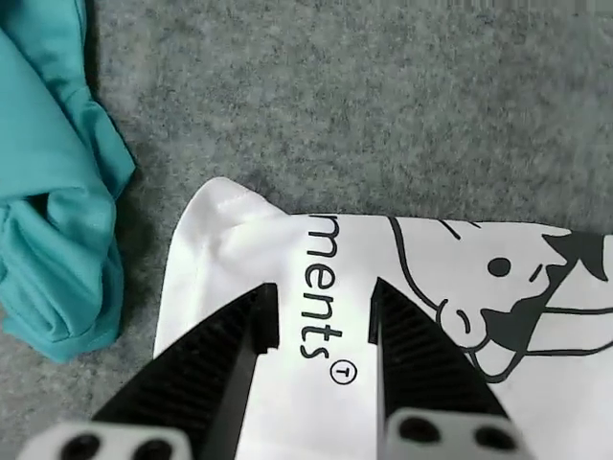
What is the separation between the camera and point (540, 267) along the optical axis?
0.646 feet

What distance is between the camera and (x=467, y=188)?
0.204 meters

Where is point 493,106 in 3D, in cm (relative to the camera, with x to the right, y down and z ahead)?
(9.4, -5.6, 20.6)

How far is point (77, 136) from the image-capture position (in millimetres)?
168

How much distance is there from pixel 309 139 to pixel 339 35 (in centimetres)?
5.0

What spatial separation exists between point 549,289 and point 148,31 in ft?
0.706

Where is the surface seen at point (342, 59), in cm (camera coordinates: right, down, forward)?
(2.2, -7.7, 20.3)

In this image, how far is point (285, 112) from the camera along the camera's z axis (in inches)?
7.91

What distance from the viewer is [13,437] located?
0.633ft

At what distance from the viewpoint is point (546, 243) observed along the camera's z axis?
0.198 m

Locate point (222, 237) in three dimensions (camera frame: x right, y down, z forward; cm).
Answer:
(-3.0, 0.5, 18.0)

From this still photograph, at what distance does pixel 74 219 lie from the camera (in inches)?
6.41

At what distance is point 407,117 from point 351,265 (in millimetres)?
76

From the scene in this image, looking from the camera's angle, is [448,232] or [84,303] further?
[448,232]

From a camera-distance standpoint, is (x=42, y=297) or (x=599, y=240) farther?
(x=599, y=240)

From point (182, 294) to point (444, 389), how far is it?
0.118 m

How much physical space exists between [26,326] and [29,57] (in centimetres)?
11.0

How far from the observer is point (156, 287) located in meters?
0.196

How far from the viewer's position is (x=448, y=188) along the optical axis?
0.204m

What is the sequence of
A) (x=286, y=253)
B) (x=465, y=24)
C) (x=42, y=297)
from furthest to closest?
(x=465, y=24)
(x=286, y=253)
(x=42, y=297)

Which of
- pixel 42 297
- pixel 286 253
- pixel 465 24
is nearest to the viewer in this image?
pixel 42 297

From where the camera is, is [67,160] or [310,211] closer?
[67,160]

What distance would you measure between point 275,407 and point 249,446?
2.0 centimetres
